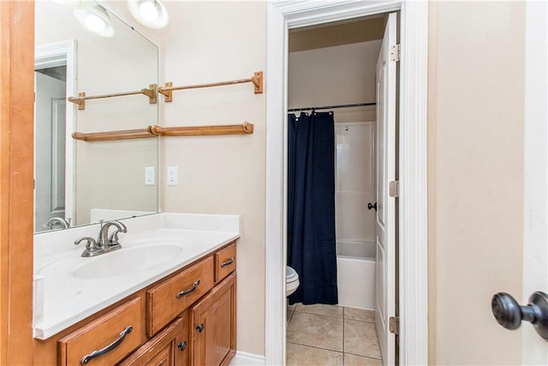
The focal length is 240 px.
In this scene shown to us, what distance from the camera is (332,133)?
246 centimetres

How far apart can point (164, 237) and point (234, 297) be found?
0.53 m

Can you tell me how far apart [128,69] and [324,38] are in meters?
1.94

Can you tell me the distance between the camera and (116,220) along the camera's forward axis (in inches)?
52.6

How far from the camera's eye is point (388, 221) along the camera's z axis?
1.37m

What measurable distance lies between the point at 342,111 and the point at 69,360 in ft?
9.38

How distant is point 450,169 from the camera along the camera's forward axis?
39.6 inches

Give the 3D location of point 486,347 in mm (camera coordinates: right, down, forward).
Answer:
(608, 470, 694)

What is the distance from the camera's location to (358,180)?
2.81 meters

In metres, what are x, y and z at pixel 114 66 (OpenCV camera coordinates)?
(-0.90, -0.65, 1.36)

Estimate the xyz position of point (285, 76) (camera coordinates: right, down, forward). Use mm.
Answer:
(67, -611, 1397)

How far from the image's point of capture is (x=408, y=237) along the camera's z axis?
122cm

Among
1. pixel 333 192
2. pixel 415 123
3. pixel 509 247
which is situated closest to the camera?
pixel 509 247

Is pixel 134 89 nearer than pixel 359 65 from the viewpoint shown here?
Yes

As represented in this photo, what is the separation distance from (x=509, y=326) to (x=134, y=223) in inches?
61.9

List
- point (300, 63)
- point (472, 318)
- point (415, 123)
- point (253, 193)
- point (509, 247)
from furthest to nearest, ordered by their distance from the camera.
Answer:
point (300, 63) → point (253, 193) → point (415, 123) → point (472, 318) → point (509, 247)

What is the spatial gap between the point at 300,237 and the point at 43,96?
6.59ft

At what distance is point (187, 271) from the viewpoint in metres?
1.01

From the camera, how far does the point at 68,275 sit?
85 cm

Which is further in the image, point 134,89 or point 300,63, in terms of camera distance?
point 300,63

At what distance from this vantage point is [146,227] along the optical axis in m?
1.48

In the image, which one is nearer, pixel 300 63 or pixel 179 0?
pixel 179 0

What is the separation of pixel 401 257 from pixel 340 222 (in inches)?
64.1
